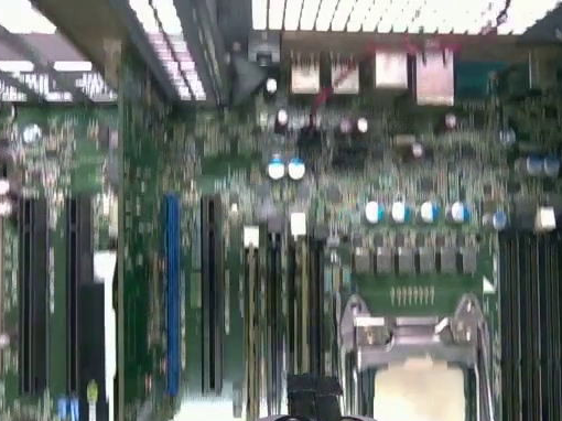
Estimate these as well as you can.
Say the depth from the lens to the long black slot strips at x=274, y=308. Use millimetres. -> 204 mm.
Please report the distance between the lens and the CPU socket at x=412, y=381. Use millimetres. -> 199 mm.
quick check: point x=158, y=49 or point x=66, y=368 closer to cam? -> Point x=158, y=49.
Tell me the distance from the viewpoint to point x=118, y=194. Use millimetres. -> 136 mm.
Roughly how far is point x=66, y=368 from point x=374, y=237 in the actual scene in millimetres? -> 154 mm.
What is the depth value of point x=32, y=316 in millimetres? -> 193 mm.
